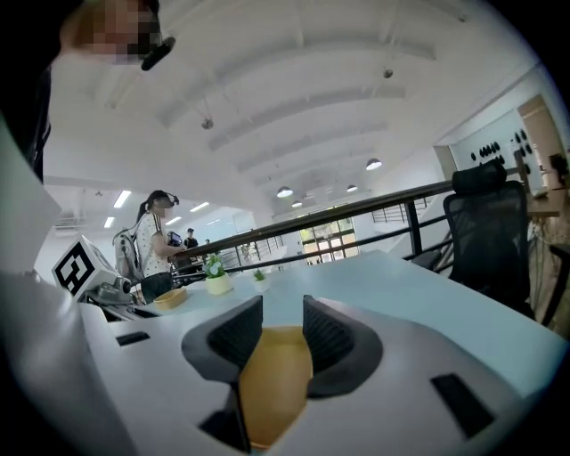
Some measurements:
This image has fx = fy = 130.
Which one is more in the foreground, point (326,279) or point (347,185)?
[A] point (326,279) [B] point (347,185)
[A]
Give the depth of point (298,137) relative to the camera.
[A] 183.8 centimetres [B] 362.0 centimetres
[B]
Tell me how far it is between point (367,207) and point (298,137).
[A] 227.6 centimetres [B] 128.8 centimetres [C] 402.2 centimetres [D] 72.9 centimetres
[C]
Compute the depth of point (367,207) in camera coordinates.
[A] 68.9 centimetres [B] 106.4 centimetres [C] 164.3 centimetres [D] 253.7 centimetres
[A]
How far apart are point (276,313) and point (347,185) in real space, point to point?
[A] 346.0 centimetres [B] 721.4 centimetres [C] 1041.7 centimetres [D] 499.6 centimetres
[B]
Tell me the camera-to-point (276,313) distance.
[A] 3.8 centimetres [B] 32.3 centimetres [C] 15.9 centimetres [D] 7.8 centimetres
[B]
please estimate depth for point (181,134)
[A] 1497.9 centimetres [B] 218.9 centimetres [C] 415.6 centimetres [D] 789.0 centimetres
[B]
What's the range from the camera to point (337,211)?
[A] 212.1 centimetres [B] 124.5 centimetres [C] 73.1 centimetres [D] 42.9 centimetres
[C]
